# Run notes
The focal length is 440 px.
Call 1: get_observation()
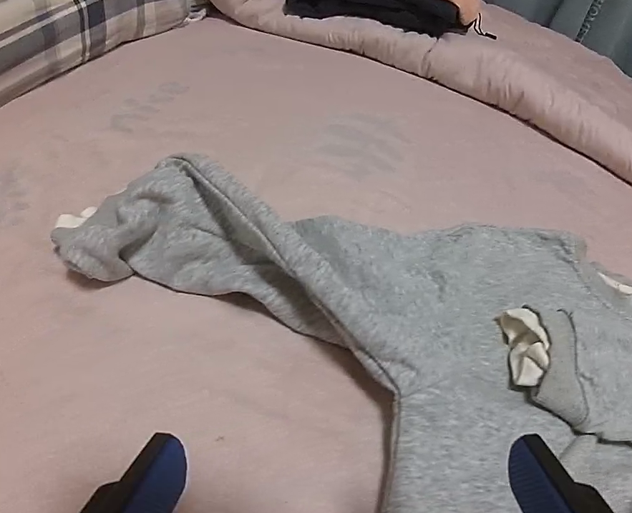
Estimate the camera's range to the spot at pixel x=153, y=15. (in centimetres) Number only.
57.2

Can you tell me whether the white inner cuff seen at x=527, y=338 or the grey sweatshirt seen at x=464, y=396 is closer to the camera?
grey sweatshirt

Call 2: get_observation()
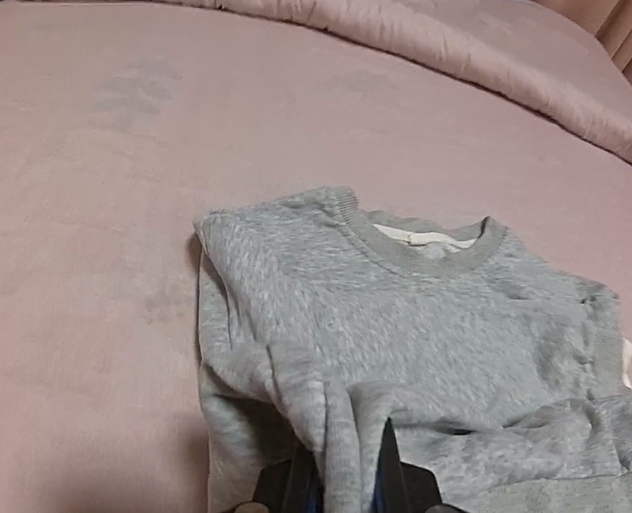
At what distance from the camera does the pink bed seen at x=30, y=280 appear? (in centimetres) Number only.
24.0

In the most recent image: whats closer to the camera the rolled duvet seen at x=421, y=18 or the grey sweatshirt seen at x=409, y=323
grey sweatshirt

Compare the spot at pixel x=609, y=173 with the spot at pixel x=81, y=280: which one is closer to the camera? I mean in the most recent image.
spot at pixel x=81, y=280

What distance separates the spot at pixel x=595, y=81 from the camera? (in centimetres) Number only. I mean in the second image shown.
82.5

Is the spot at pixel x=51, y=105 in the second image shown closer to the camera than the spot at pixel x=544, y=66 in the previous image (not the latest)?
Yes

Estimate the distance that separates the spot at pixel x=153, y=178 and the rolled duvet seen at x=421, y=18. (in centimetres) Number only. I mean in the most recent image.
51.2

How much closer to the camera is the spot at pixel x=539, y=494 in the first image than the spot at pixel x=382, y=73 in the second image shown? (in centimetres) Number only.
49.7

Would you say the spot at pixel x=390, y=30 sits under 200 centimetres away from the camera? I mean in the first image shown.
Yes

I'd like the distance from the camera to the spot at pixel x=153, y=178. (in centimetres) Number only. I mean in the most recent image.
32.6

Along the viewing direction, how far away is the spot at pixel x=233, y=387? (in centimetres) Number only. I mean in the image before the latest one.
22.3

